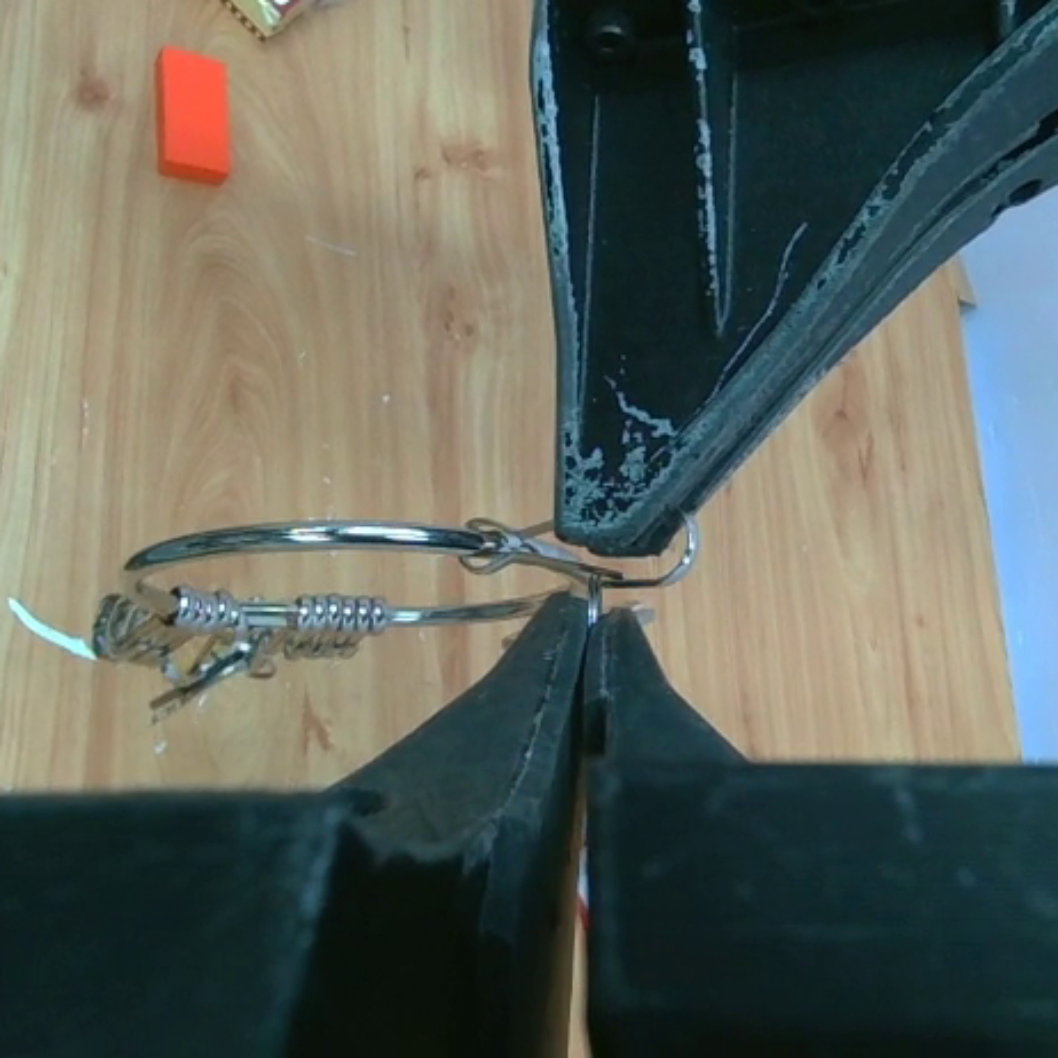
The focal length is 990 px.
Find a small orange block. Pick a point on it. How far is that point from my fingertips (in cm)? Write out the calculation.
Where the fingertips would meet: at (589, 622), depth ~ 14.9 cm
Small orange block: at (191, 79), depth ~ 39.3 cm
Ahead = object depth - fingertip depth = 39.3 - 14.9 = 24.4 cm
Right of the fingertips ~ -17.0 cm
Down from the fingertips ~ -18.9 cm
Distance = sqrt(ahead**2 + right**2 + down**2) = sqrt(24.4**2 + (-17.0)**2 + (-18.9)**2) = 35.2 cm
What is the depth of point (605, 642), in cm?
12.5
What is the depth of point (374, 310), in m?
0.438
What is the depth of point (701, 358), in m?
0.136
